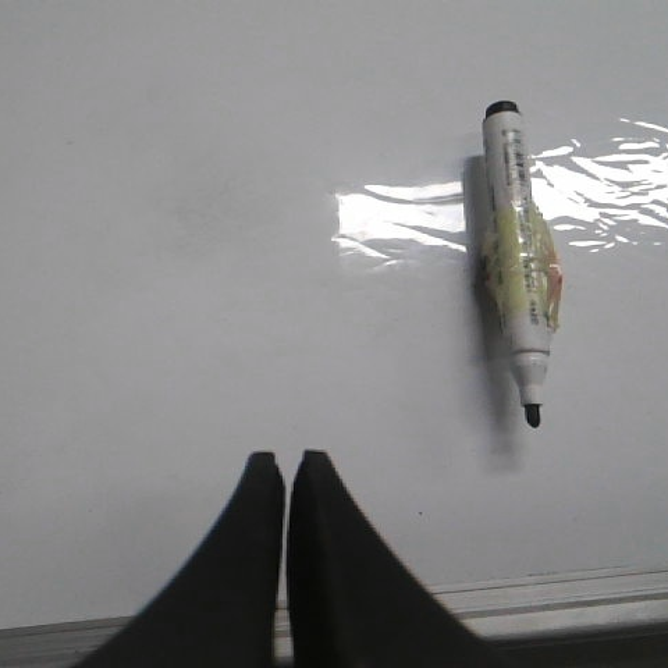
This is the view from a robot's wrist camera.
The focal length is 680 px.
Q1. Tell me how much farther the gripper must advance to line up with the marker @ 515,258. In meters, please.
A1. 0.144 m.

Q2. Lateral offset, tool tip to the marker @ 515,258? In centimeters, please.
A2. 8.6 cm to the right.

